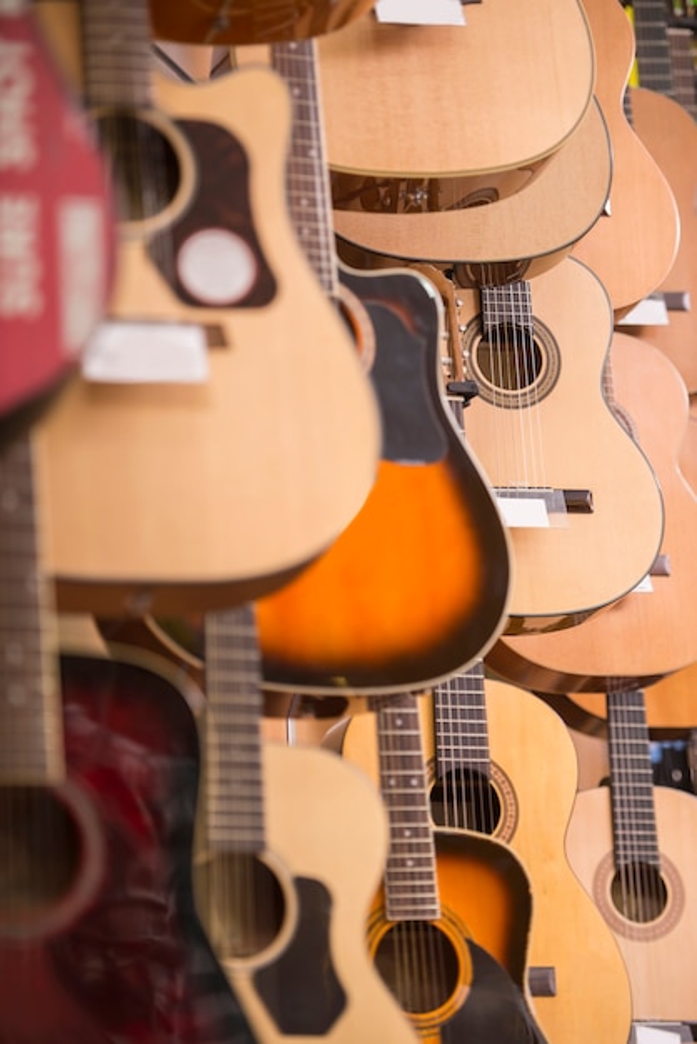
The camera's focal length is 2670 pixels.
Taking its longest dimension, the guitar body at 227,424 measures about 0.5 m.
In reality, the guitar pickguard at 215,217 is 0.1 m wide.
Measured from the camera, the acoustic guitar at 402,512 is 2.9 m away.
